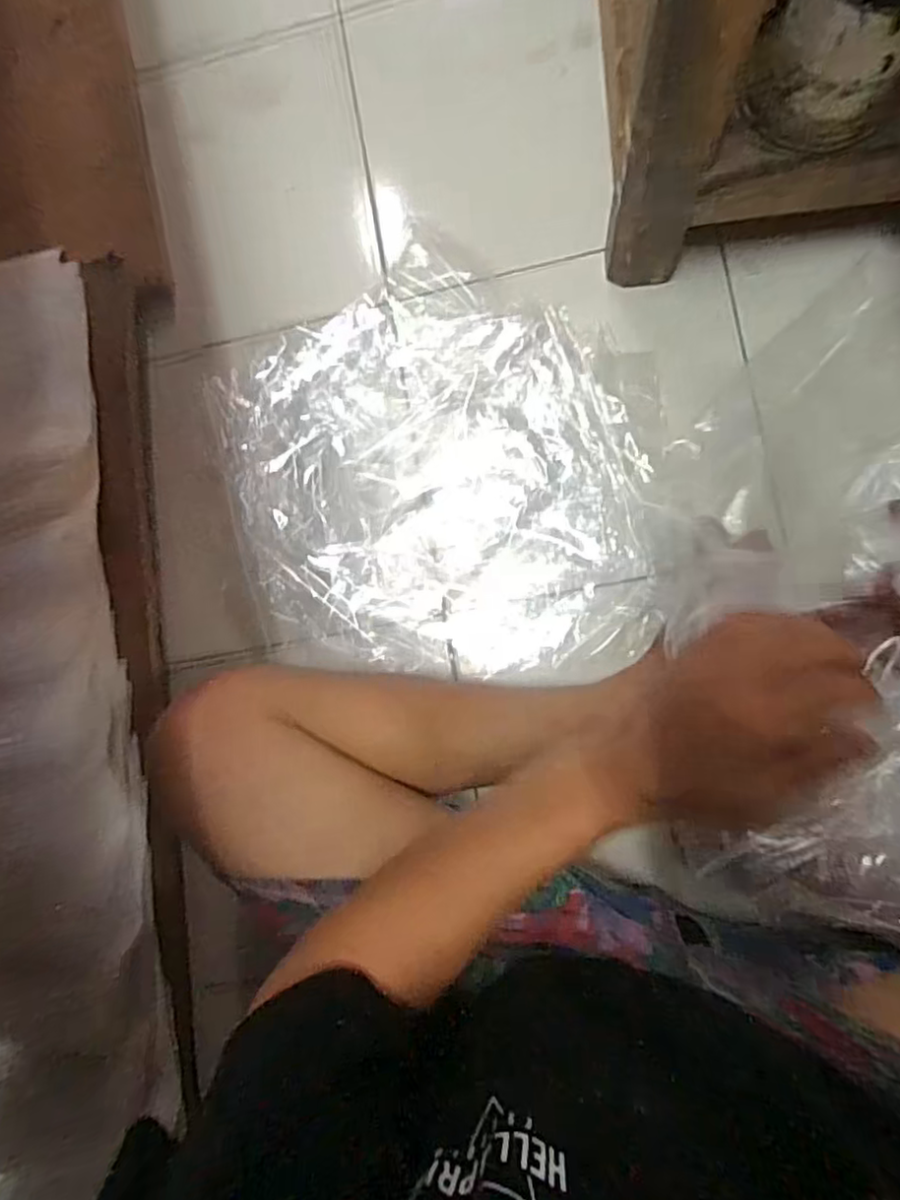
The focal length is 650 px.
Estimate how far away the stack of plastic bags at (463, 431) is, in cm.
58.2
